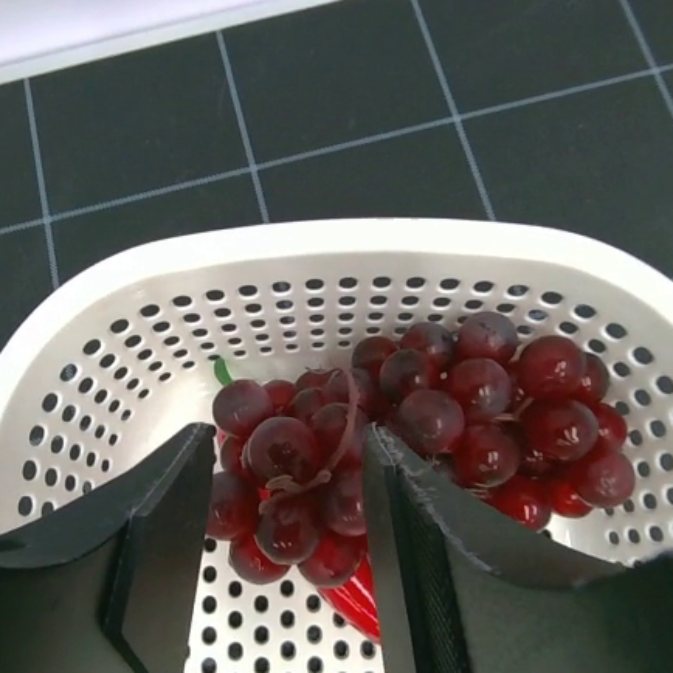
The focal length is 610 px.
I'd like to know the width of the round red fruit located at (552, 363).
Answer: Roughly 1.9 cm
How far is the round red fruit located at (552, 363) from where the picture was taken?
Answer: Roughly 19.0 cm
